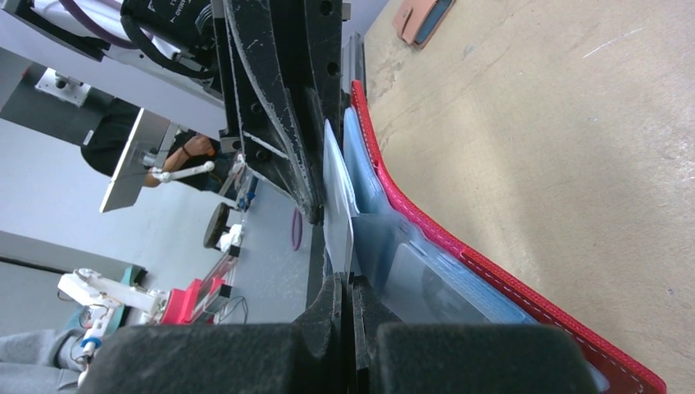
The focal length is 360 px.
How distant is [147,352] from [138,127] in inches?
53.23

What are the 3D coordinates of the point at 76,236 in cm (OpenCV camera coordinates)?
(-192.1, 24.7, 243.8)

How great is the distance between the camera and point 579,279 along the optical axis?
205 mm

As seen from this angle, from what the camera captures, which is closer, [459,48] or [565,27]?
[565,27]

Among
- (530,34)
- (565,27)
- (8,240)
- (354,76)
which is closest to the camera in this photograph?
(565,27)

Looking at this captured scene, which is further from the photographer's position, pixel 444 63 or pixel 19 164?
pixel 19 164

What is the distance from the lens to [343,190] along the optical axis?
5.17 inches

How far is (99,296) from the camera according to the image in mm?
1025

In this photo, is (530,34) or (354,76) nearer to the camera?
(530,34)

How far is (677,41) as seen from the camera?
0.673ft

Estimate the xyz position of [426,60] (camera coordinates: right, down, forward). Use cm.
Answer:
(9.3, -18.0, 45.4)

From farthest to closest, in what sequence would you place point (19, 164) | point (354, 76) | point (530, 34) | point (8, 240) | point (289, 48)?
point (19, 164) > point (8, 240) > point (354, 76) > point (530, 34) > point (289, 48)

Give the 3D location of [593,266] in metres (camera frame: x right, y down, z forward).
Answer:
(0.136, 0.037, 0.200)

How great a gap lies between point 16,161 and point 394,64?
3.059 meters

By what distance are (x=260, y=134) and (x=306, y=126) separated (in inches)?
1.63

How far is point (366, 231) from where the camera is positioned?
4.79 inches

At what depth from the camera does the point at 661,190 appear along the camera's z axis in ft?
0.608

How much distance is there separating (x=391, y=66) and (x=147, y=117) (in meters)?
0.986

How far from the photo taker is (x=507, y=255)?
0.251 meters

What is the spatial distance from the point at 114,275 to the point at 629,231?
9.746 ft

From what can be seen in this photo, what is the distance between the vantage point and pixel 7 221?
229.5 centimetres

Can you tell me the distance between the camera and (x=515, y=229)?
25.3 cm

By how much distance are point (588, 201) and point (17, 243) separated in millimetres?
3128
